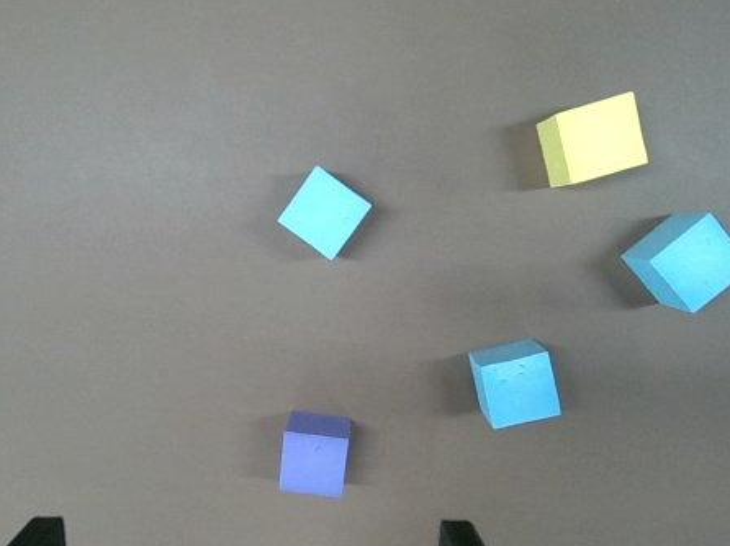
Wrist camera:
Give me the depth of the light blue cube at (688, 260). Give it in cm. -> 52.8
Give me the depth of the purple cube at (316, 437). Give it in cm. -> 59.0
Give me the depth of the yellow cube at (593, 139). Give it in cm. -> 52.0
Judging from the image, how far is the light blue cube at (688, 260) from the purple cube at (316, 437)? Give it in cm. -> 35.3
